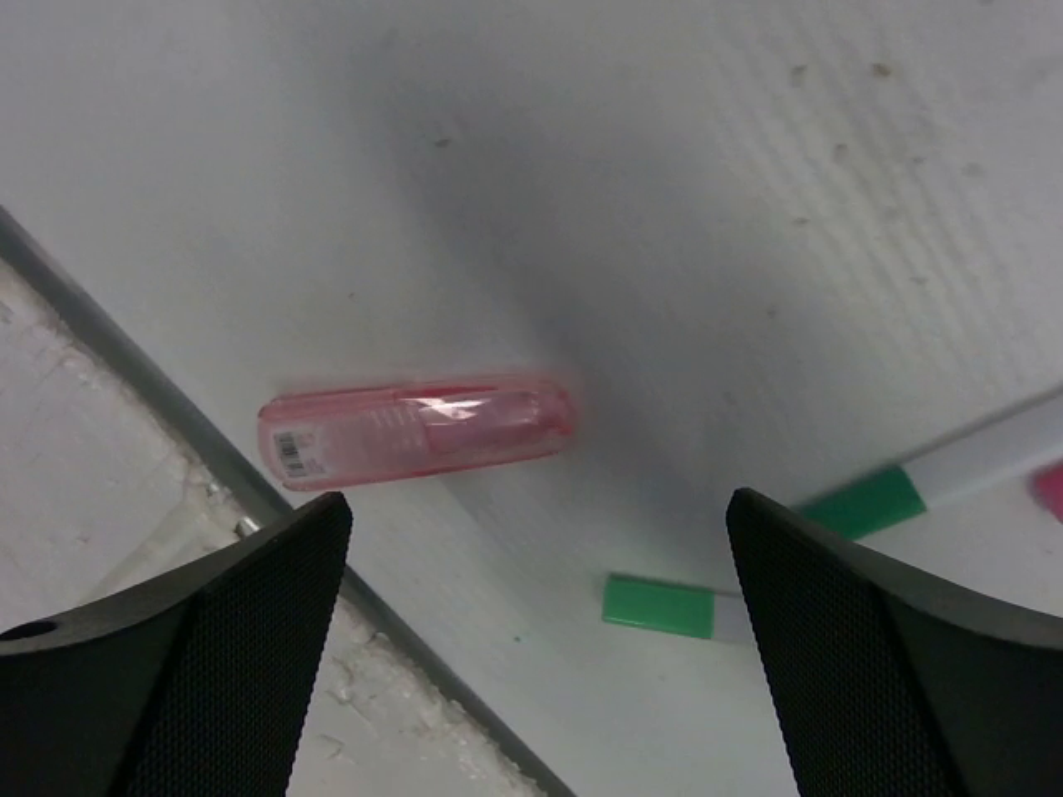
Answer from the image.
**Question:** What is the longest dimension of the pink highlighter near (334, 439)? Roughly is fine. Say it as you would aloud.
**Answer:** three inches

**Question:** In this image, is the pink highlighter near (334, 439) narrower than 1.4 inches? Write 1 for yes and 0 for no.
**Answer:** 1

